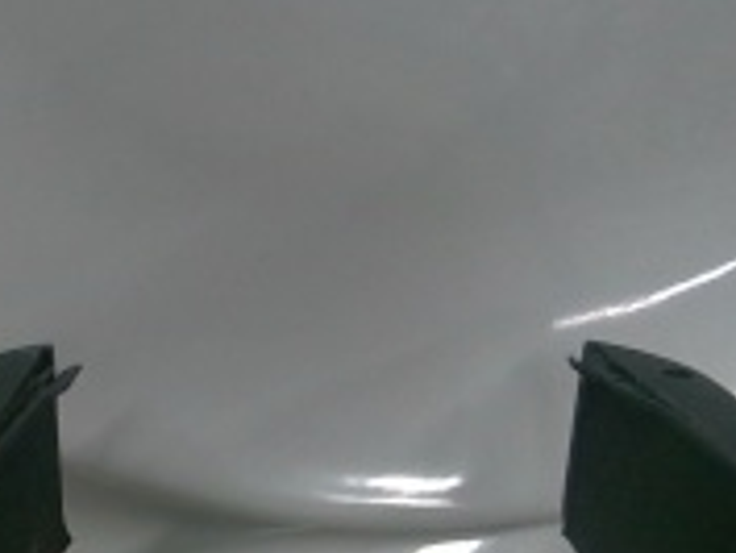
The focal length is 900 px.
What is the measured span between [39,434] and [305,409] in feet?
0.11

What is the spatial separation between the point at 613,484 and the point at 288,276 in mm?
40

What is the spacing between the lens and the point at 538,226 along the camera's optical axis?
109 millimetres

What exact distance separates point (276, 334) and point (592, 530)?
39 mm

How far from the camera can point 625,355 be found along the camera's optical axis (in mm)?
96

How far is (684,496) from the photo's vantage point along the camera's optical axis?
0.267 ft

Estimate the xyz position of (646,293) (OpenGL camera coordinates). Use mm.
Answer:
(32, -2, -113)

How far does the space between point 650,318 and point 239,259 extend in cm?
5.0

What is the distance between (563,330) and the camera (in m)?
0.11

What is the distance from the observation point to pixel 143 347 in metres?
0.10

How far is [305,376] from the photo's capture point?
104mm

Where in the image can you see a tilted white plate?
(276, 130)

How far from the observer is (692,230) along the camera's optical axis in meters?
0.11

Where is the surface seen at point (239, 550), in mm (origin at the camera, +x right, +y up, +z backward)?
(-16, -35, -111)

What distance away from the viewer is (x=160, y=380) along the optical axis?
9.9 centimetres
